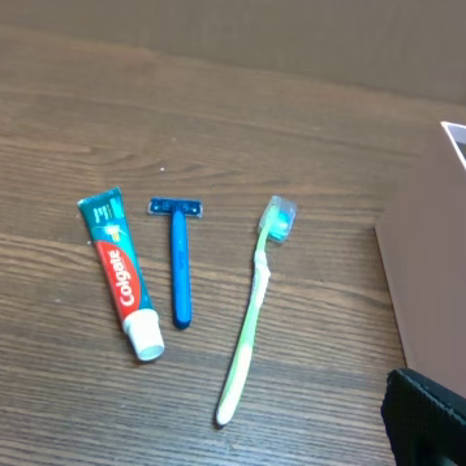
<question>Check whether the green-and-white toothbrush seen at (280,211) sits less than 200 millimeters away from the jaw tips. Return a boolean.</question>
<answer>False</answer>
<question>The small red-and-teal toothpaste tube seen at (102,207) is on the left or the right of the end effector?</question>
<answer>Left.</answer>
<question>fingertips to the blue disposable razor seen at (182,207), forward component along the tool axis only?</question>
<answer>Approximately 236 millimeters.</answer>
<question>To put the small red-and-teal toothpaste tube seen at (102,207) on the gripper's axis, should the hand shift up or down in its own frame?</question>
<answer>Down.</answer>
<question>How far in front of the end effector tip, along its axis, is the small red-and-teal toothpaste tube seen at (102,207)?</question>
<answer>Approximately 223 millimeters.</answer>
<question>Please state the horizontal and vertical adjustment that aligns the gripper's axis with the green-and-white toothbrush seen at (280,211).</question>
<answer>Right by 82 millimeters, down by 64 millimeters.</answer>
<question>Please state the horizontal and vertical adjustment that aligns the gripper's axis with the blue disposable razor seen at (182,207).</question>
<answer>Right by 3 millimeters, down by 56 millimeters.</answer>
